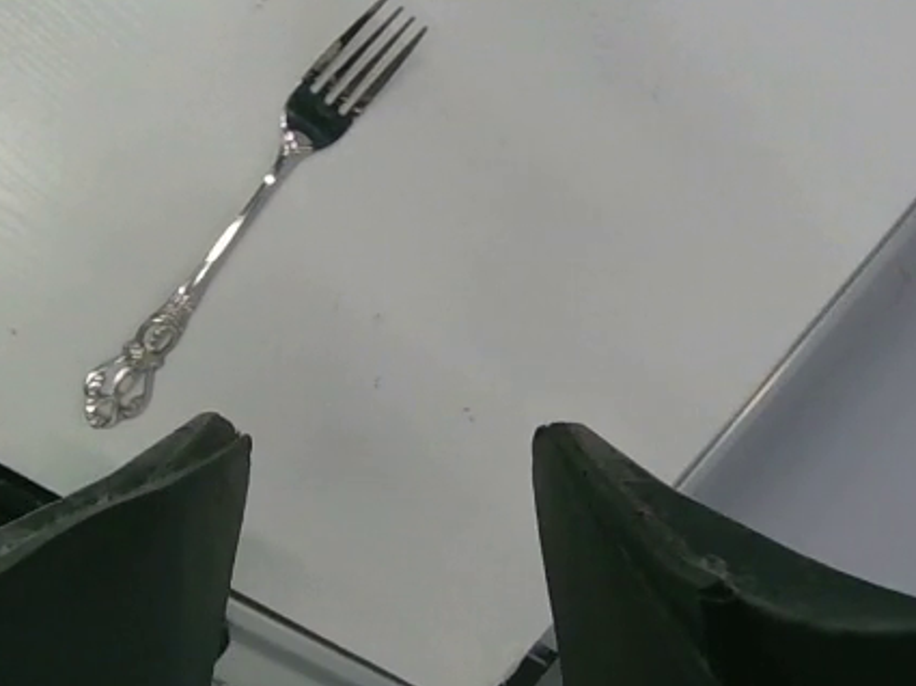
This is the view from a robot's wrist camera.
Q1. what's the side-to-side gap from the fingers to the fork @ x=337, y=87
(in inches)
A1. 0.9 inches to the left

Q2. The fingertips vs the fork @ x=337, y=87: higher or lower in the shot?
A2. lower

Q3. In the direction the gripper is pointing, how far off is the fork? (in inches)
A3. 7.9 inches

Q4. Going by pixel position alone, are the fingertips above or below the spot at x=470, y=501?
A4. above

